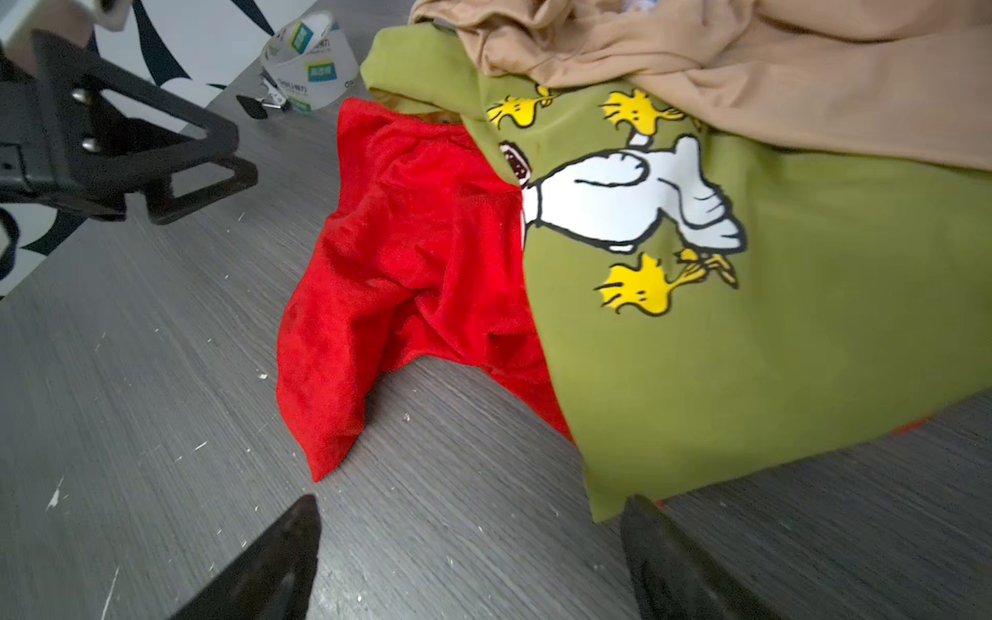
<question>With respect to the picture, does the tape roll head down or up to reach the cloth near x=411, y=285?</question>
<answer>Down</answer>
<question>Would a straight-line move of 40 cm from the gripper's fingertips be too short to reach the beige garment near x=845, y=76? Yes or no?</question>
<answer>No</answer>
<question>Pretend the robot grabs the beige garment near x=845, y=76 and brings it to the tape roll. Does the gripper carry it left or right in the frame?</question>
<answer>Left</answer>
